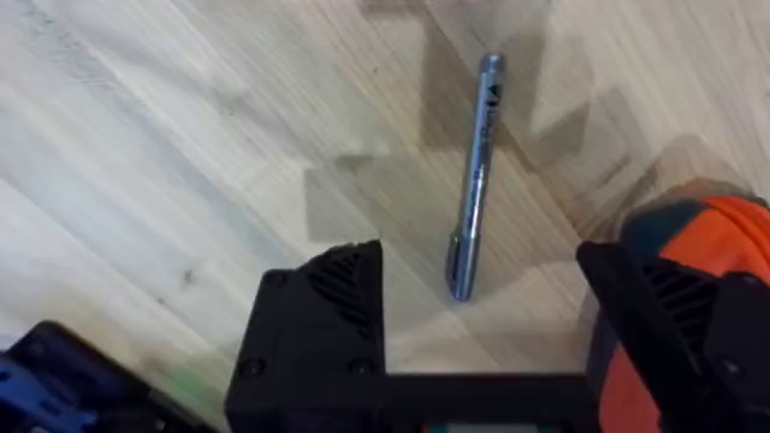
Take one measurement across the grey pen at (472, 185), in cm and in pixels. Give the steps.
True span ≈ 14.0 cm
Edges: (456, 299), (491, 55)
Apparent span = √((491 − 456)² + (299 − 55)²) = 246 px
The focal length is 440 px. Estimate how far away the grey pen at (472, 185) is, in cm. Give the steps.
Depth = focal length × true span / apparent span = 440 × 14.0 / 246 = 25.0 cm
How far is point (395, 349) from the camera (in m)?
0.30
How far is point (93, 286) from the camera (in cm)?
26.7
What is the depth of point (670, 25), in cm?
21.4
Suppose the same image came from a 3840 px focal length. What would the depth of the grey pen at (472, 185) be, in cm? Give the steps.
Depth = focal length × true span / apparent span = 3840 × 14.0 / 246 = 218.5 cm
